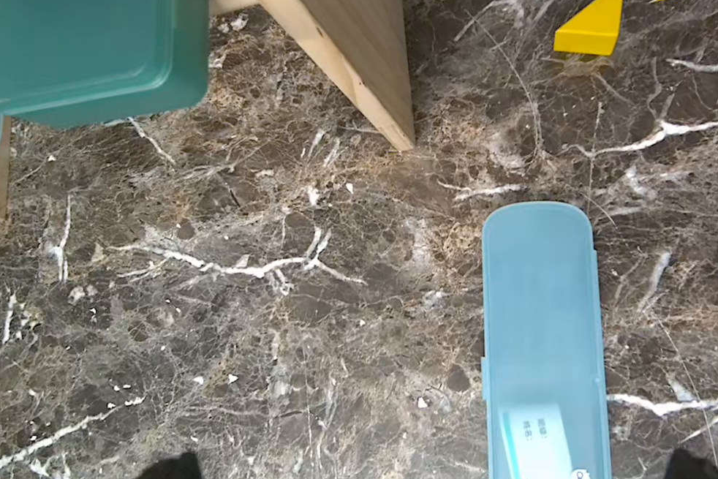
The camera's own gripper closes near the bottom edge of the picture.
(1) By how much, and which way, is the teal case at <542, 369> off to the side of the gripper?
A) 7.3cm to the left
B) 7.3cm to the right
Solution: B
(2) After a 30cm push forward along its pointing axis, is the end effector still shy of the teal case at <542, 369>?
A) No
B) Yes
Solution: A
